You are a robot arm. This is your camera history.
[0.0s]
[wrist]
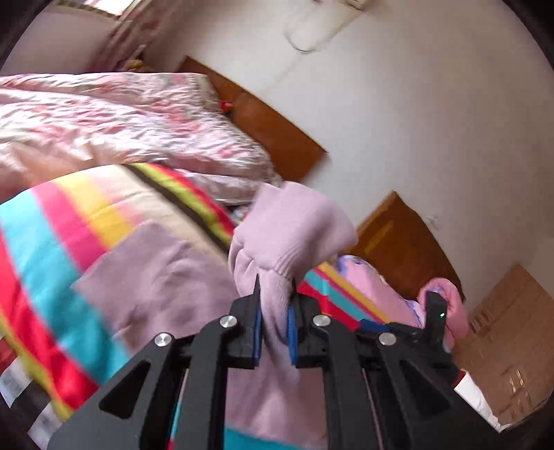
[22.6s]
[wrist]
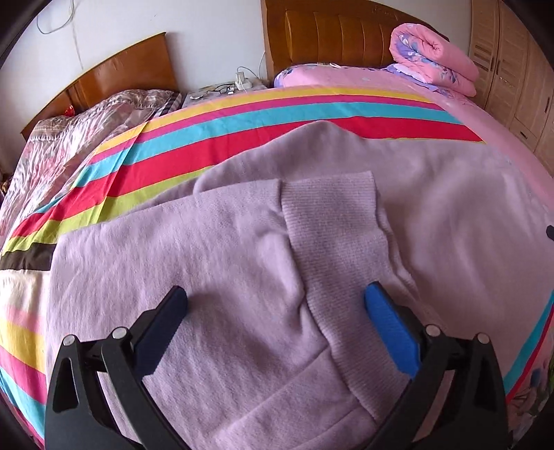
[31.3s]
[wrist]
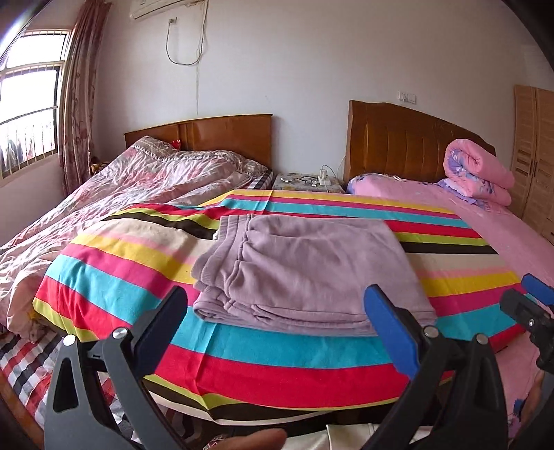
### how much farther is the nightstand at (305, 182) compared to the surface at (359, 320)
Approximately 131.9 centimeters.

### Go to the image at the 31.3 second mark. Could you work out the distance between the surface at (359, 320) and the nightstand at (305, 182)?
Approximately 139.6 centimeters.

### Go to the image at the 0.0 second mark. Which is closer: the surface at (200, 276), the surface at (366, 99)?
The surface at (200, 276).

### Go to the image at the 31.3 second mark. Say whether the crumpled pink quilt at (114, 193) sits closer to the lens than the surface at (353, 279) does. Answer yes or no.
No.

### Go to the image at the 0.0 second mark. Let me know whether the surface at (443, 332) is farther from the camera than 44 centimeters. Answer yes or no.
No.

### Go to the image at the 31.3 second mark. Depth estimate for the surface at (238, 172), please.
Approximately 148.8 centimeters.

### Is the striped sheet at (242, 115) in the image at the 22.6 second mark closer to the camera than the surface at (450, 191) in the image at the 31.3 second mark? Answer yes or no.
Yes.

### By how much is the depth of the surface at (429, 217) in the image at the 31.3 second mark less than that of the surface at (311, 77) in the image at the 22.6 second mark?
24.8 centimeters.

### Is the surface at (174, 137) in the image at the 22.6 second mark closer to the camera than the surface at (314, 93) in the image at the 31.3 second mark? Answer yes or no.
Yes.

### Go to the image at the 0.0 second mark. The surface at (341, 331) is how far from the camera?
Approximately 7.2 centimeters.

